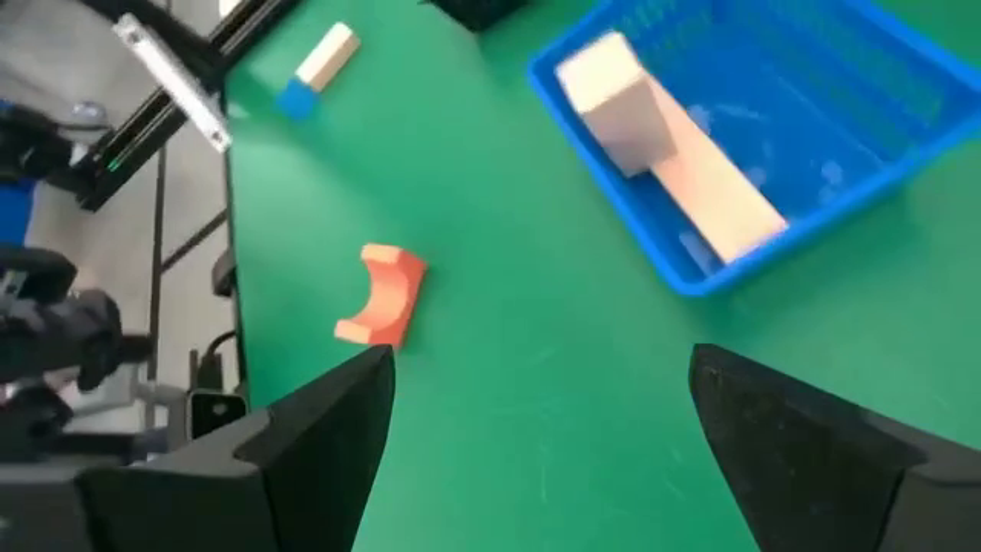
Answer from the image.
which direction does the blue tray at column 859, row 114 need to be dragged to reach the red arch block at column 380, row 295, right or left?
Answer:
left
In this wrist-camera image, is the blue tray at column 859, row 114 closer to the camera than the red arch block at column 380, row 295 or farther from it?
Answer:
closer
